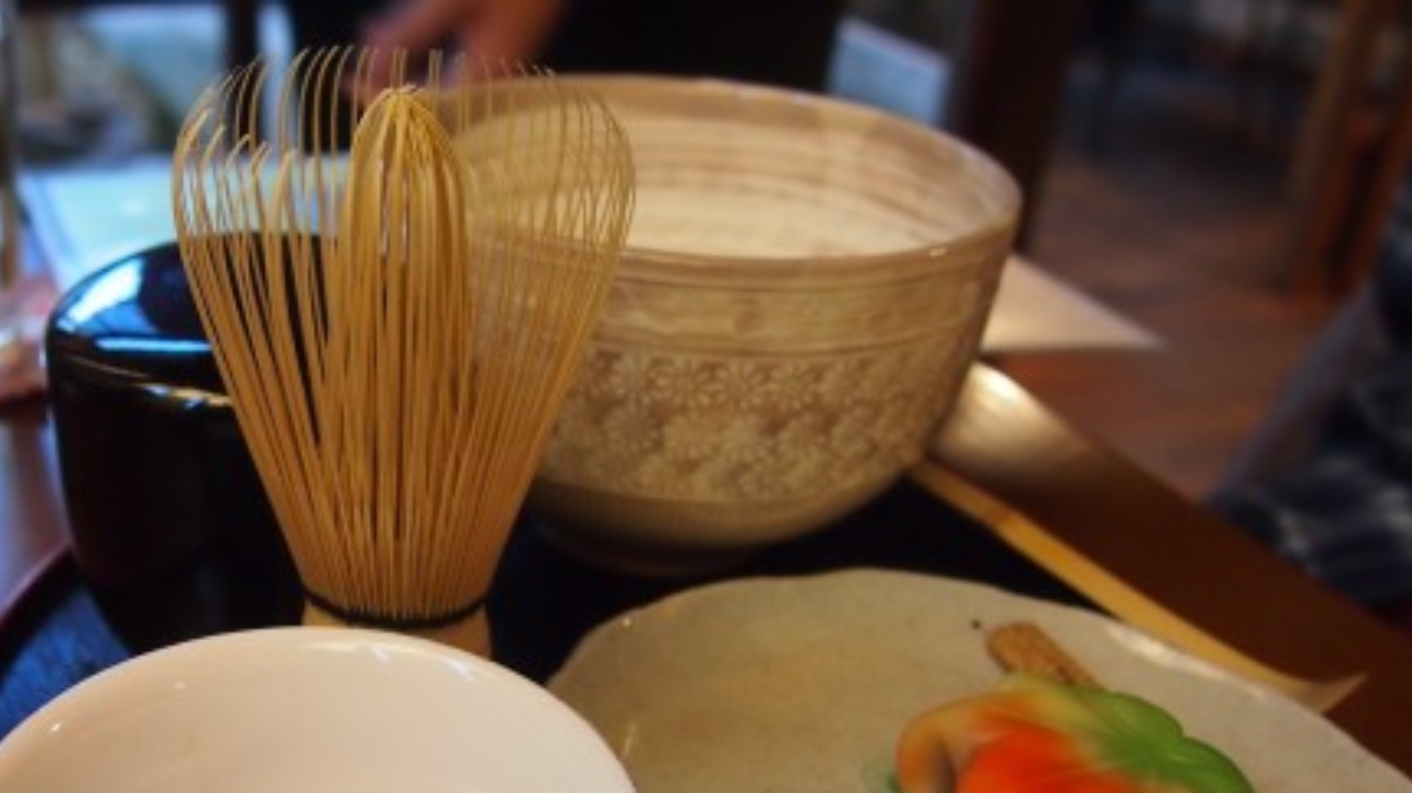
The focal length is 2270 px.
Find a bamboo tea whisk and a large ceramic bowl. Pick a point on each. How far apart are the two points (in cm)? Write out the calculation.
Bamboo tea whisk: pixel (398, 306), depth ≈ 29.3 cm
Large ceramic bowl: pixel (768, 319), depth ≈ 34.8 cm
Difference in the image plane ≈ 5.5 cm
Depth difference = 34.8 - 29.3 = 5.5 cm
Straight-line distance = √(difference in the image plane² + depth difference²) = √(5.5² + 5.5²) = 7.8 cm
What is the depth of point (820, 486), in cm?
37.5
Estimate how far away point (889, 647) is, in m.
0.377
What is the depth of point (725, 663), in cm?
36.7
